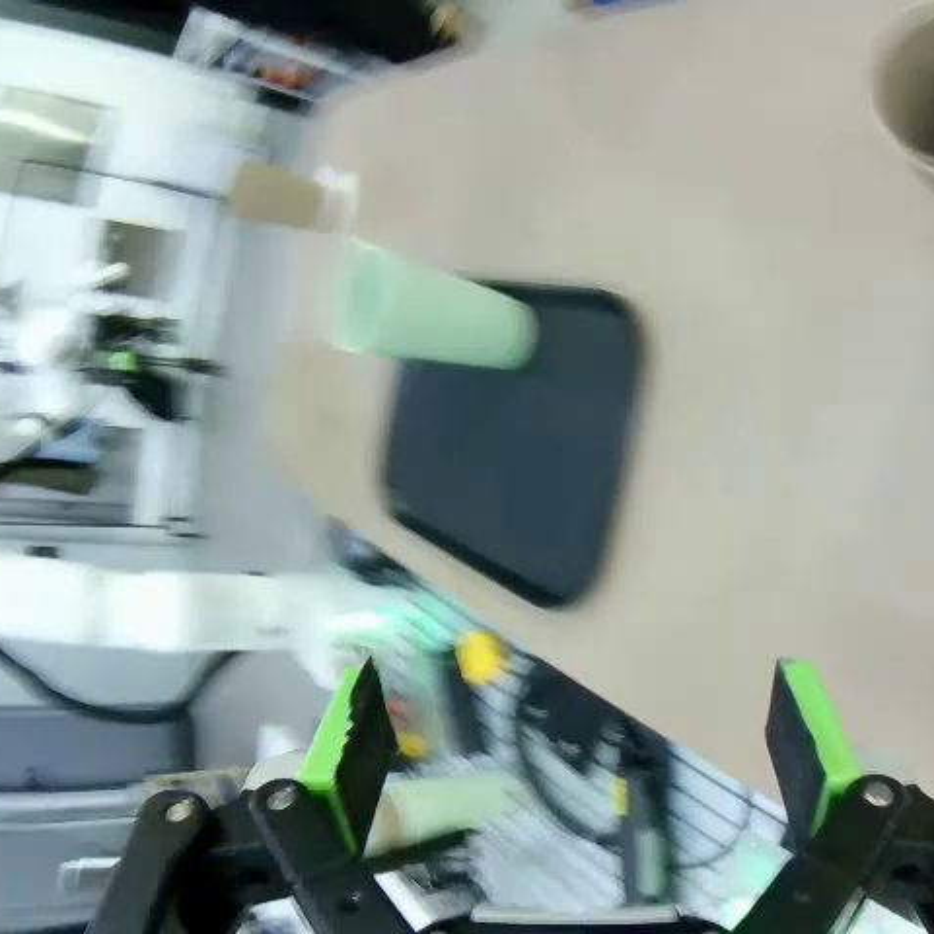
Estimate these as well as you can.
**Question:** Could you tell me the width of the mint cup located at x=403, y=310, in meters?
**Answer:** Around 0.072 meters across.

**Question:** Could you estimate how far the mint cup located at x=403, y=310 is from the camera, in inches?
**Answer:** The mint cup located at x=403, y=310 sits about 20.2 inches away.

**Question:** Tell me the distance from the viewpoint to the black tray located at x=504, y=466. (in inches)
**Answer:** I'd say 25.2 inches.

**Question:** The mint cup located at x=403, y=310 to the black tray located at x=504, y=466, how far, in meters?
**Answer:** Around 0.183 meters.

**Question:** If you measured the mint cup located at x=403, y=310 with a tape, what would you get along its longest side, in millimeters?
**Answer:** Somewhere around 177 millimeters.

